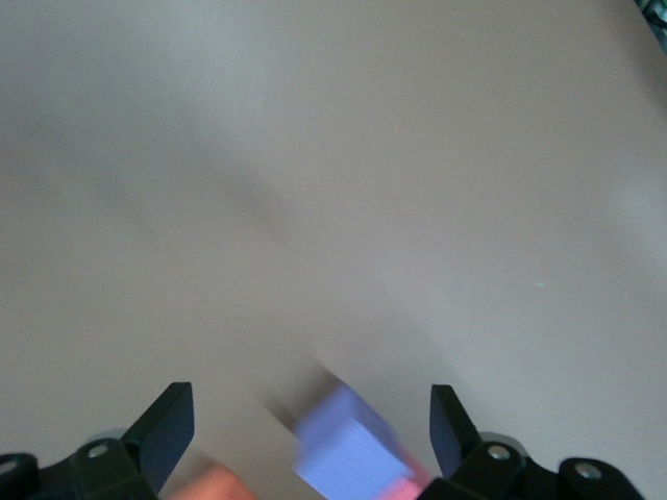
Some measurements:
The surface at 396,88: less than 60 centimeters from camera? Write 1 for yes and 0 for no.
1

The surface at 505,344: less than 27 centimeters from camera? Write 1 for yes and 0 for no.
0

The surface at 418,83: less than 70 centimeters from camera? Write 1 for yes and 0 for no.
1

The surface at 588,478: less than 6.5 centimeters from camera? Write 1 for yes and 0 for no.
0

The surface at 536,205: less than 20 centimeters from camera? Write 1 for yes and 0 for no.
0

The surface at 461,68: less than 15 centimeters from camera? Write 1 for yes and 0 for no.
0

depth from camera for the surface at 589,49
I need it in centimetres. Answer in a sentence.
It's roughly 33.3 centimeters from the lens.

